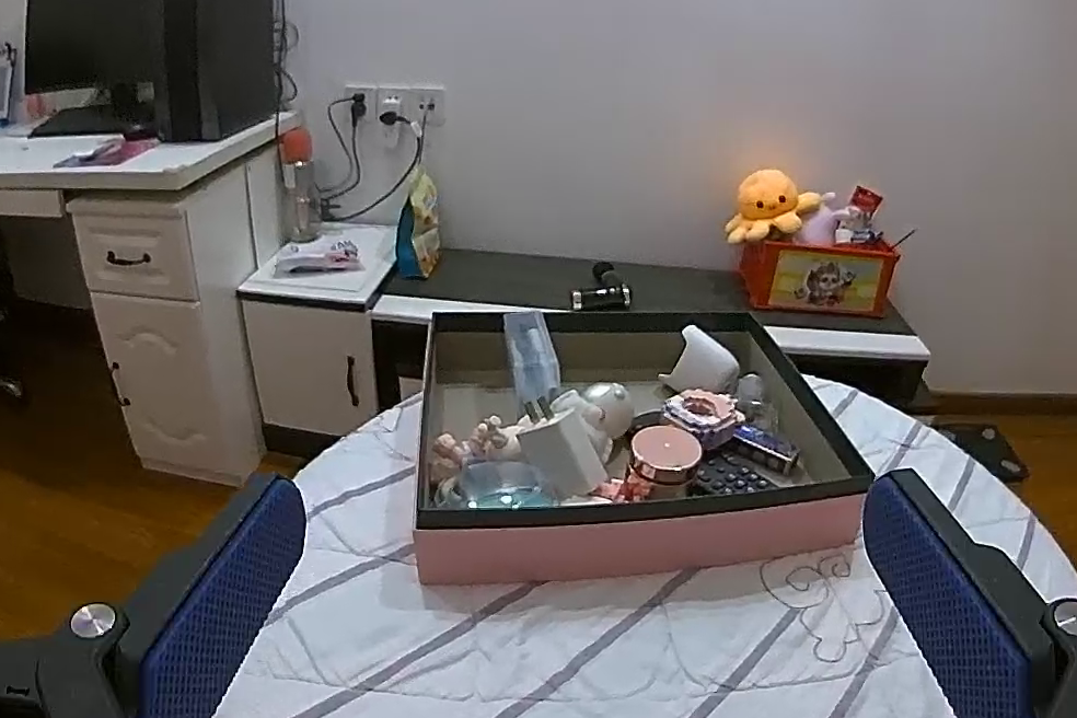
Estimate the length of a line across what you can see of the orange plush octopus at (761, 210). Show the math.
Physical size ~ 15.1 cm
Edge pixels: (737, 195), (796, 231)
Size in pixels = sqrt((796 - 737)**2 + (231 - 195)**2) = 69 px
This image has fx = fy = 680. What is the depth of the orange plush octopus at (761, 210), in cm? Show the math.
Depth = focal length * physical size / size in pixels = 680 * 15.1 / 69 = 148.8 cm
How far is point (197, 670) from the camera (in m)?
0.068
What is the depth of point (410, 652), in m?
0.306
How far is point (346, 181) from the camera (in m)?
1.564
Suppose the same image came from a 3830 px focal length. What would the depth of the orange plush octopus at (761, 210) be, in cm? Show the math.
Depth = focal length * physical size / size in pixels = 3830 * 15.1 / 69 = 838.2 cm
